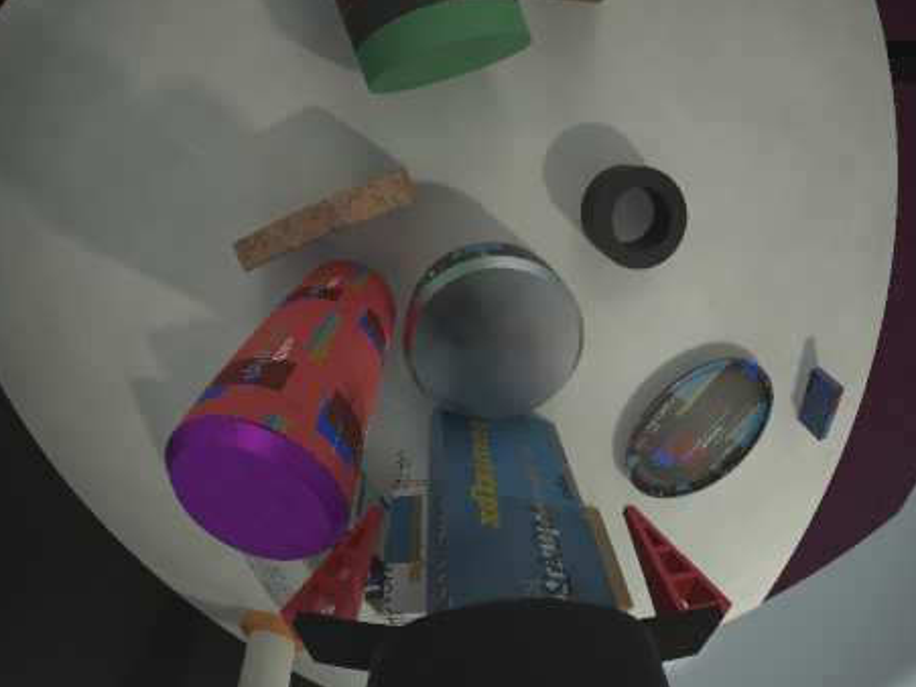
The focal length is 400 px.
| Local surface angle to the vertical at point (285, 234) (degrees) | 90 |
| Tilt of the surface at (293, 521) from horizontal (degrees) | 0 |
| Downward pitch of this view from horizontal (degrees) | 63 |
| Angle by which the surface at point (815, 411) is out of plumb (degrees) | 0 |
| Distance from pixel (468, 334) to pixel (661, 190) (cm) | 11.4 |
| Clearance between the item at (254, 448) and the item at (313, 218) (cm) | 1.5 |
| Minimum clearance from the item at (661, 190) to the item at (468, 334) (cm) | 2.4 |
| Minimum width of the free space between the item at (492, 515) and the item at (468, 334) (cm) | 0.8 |
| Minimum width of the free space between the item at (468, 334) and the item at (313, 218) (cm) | 3.2 |
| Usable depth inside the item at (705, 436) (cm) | 0.7 |
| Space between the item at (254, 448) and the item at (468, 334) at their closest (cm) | 0.6 |
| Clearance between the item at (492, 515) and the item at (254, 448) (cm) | 4.5 |
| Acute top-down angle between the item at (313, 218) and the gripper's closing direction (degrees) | 17 |
